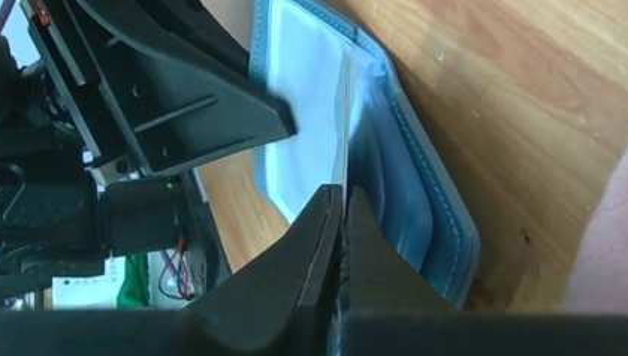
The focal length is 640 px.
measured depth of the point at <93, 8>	26.1 cm
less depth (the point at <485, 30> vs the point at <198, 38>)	The point at <485, 30>
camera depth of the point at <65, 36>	27.6 cm
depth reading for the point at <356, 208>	12.6 cm
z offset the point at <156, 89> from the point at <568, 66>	15.8 cm
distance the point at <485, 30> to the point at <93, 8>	17.8 cm
